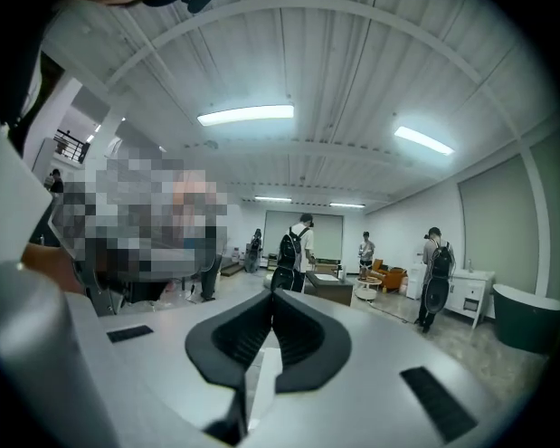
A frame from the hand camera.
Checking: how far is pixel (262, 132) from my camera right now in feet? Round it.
7 ft
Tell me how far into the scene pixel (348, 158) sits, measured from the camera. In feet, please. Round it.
7 ft
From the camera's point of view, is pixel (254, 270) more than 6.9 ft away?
Yes
